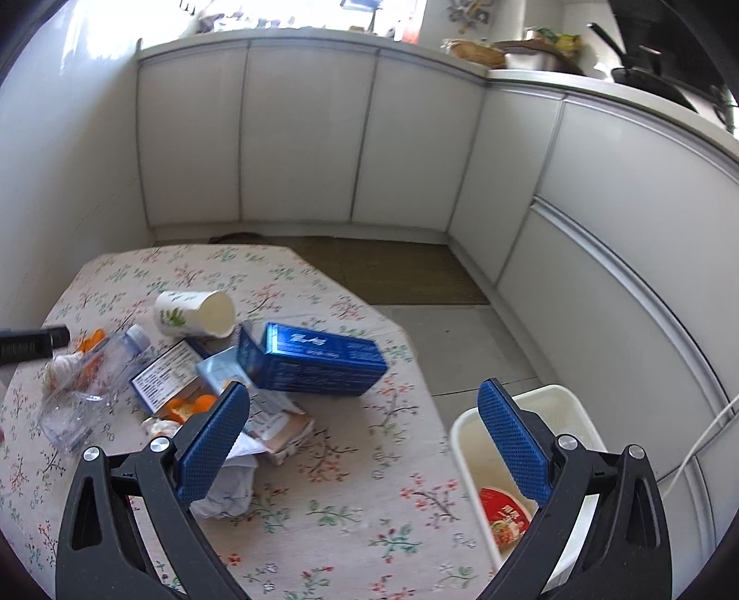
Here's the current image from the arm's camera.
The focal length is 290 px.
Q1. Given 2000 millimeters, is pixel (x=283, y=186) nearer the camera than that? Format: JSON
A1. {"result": true}

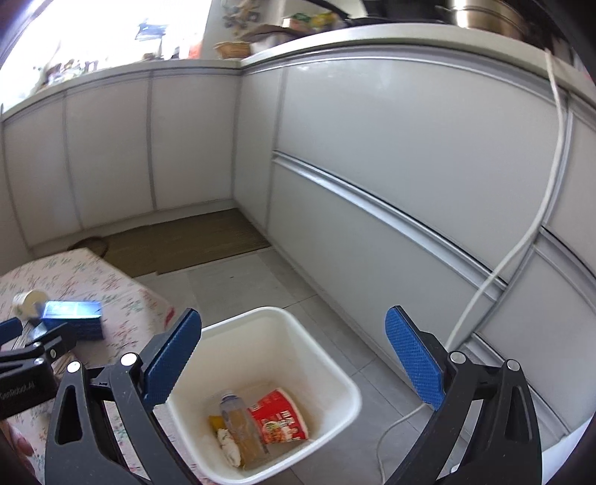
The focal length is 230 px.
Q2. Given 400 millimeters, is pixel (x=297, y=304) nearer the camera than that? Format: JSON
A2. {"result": false}

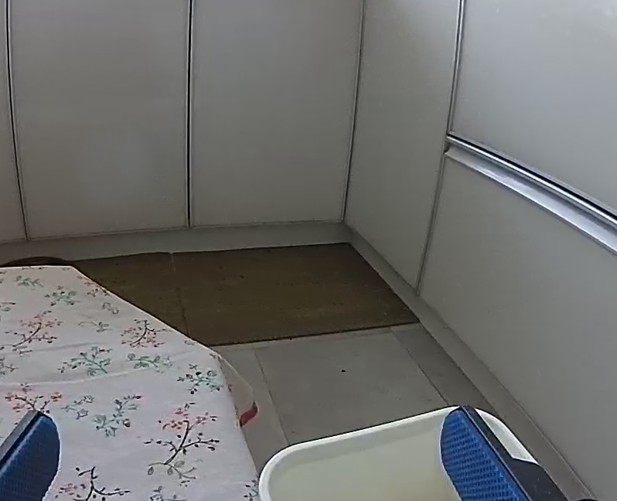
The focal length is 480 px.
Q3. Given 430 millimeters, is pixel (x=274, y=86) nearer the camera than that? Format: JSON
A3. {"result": false}

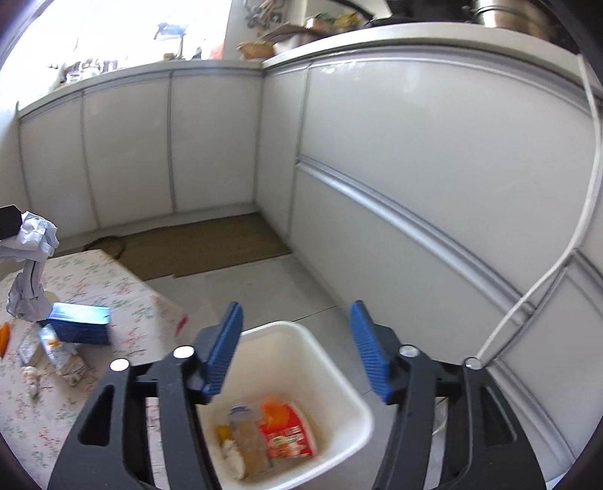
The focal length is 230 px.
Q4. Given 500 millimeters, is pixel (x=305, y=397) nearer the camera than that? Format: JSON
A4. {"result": true}

